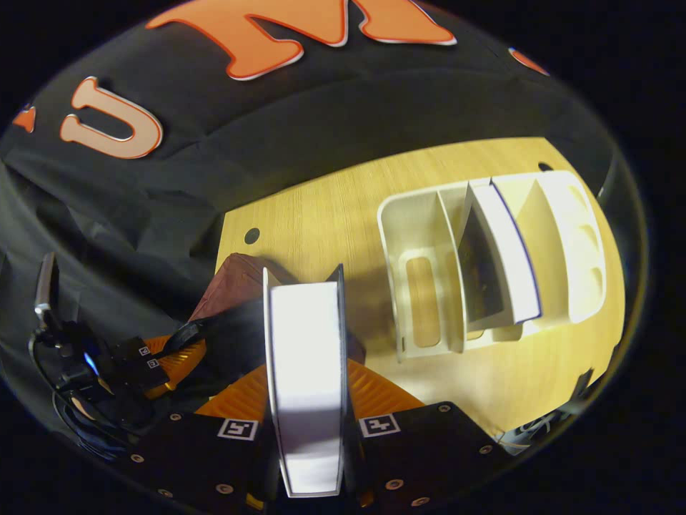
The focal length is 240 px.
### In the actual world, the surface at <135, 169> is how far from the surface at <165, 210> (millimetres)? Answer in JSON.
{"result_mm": 215}

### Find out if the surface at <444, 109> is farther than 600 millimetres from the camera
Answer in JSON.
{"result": false}

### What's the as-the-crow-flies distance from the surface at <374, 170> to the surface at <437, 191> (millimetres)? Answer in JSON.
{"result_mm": 331}

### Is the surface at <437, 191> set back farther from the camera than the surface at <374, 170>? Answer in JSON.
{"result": false}

